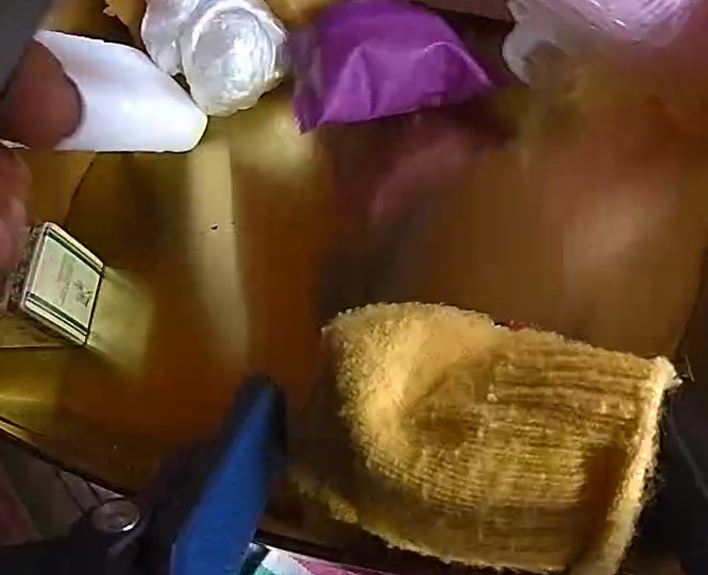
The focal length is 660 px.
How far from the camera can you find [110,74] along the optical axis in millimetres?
204

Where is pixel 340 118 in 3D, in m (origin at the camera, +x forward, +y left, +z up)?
(0.192, 0.005, 0.050)

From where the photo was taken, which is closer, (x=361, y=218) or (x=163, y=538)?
(x=163, y=538)

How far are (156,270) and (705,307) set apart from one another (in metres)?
0.173

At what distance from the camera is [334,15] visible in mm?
199

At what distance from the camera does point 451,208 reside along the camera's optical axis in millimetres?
191

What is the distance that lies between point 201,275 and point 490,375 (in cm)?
13.2

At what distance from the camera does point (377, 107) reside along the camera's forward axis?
0.189 meters

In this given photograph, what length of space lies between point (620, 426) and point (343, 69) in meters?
0.137

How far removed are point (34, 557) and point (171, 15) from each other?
0.200 m

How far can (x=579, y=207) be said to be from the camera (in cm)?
17.6

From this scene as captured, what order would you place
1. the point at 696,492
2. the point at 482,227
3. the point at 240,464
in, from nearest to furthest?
the point at 696,492
the point at 240,464
the point at 482,227

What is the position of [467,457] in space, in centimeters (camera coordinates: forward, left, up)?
(9.8, -1.7, -2.7)

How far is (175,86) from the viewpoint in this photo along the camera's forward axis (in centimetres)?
22.7

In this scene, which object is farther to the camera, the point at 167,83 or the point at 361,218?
the point at 167,83

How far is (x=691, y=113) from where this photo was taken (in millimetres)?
174

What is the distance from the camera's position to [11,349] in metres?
0.229

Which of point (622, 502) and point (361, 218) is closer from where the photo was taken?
point (622, 502)

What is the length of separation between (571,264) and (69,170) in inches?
7.74

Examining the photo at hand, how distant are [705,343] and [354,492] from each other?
0.098 meters

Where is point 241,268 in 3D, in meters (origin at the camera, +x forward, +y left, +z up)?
(0.208, 0.036, 0.006)

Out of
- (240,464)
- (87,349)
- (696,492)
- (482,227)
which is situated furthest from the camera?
(87,349)

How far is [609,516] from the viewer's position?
0.089m
